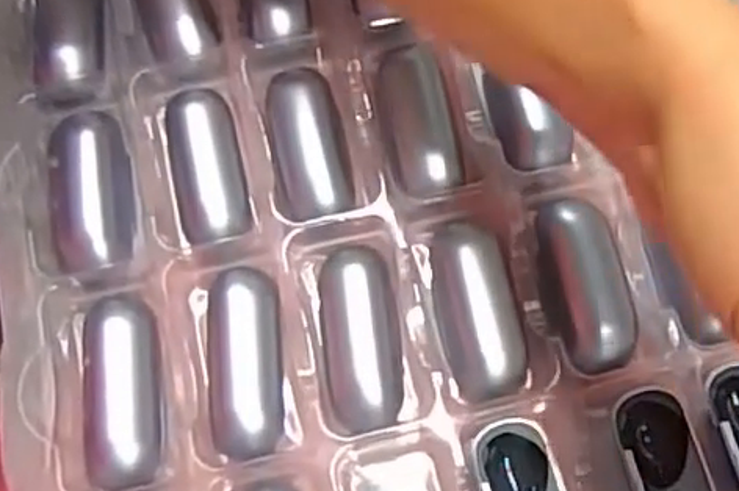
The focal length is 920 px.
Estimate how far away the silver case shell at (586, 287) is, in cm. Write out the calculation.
Edge pixels: (558, 200), (609, 372)
Physical span ≈ 5.9 cm
Span in the image = √((609 − 558)² + (372 − 200)²) = 179 px
Depth = focal length × physical span ÷ span in the image = 920 × 5.9 ÷ 179 = 30.3 cm
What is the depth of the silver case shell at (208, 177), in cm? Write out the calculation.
Edge pixels: (189, 91), (220, 241)
Physical span ≈ 5.2 cm
Span in the image = √((220 − 189)² + (241 − 91)²) = 153 px
Depth = focal length × physical span ÷ span in the image = 920 × 5.2 ÷ 153 = 31.3 cm
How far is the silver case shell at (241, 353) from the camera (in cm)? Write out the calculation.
Edge pixels: (240, 270), (247, 460)
Physical span ≈ 6.0 cm
Span in the image = √((247 − 240)² + (460 − 270)²) = 190 px
Depth = focal length × physical span ÷ span in the image = 920 × 6.0 ÷ 190 = 29.1 cm
